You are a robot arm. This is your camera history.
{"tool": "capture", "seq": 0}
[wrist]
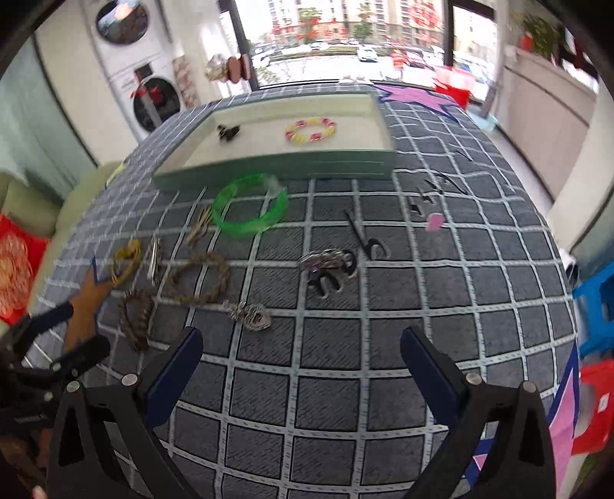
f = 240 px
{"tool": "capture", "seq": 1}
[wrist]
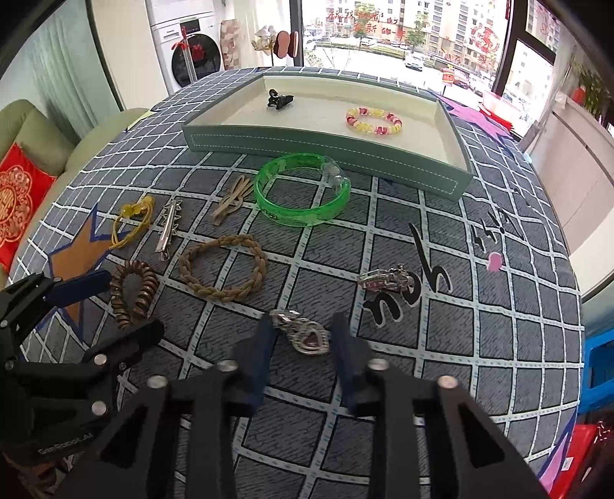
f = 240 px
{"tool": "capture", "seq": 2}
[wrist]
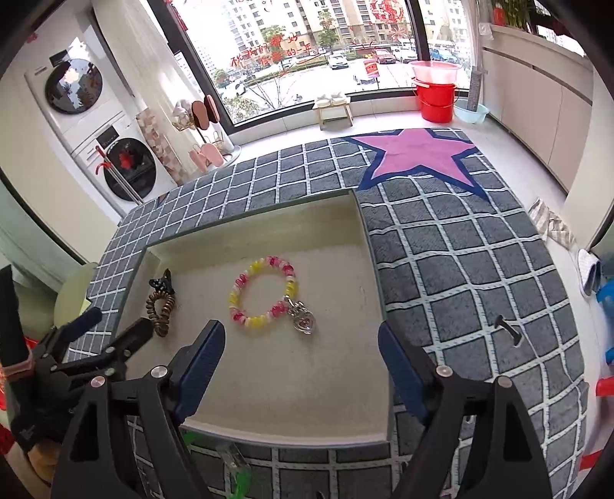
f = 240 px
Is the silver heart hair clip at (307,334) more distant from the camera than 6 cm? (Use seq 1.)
yes
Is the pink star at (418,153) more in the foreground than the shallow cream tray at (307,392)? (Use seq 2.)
no
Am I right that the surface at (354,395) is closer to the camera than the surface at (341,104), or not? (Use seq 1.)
yes
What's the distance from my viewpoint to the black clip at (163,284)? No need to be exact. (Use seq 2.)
About 25 cm.
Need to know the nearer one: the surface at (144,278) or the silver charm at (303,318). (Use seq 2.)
The silver charm at (303,318) is closest.
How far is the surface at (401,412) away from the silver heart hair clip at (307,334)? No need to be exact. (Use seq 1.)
~8 cm
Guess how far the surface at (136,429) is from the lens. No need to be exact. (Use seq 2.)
Estimated at 16 cm.
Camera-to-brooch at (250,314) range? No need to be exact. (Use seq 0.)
Roughly 16 cm from the viewpoint.
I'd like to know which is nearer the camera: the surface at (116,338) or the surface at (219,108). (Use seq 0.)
The surface at (116,338) sits closer.
